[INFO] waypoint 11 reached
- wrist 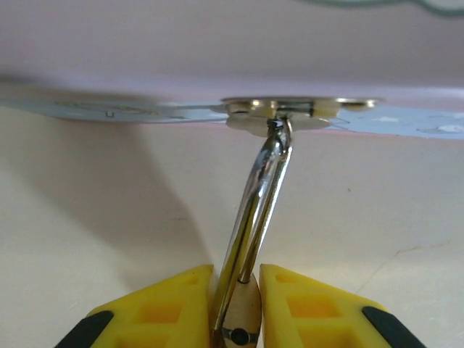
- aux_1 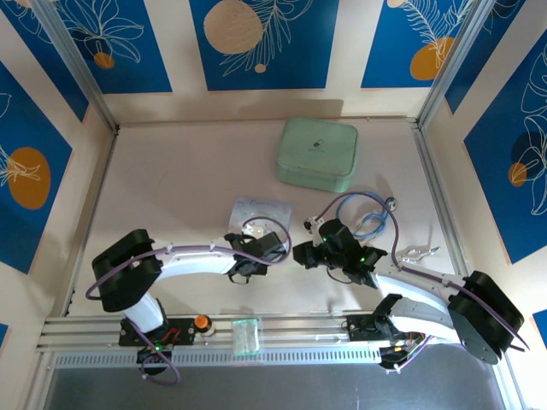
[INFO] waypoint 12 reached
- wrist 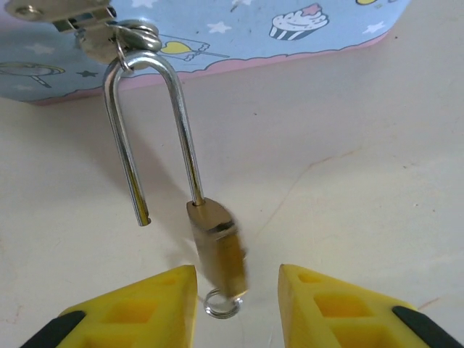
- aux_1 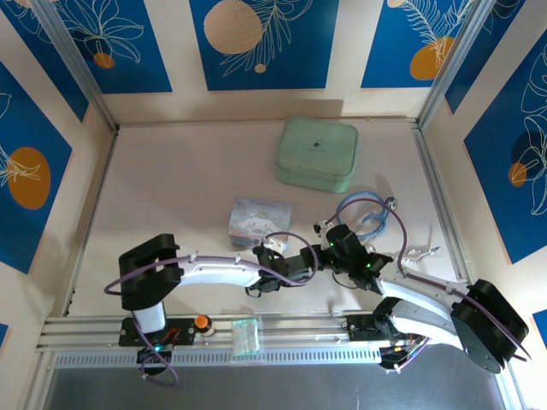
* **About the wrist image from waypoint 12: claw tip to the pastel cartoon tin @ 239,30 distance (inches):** 3
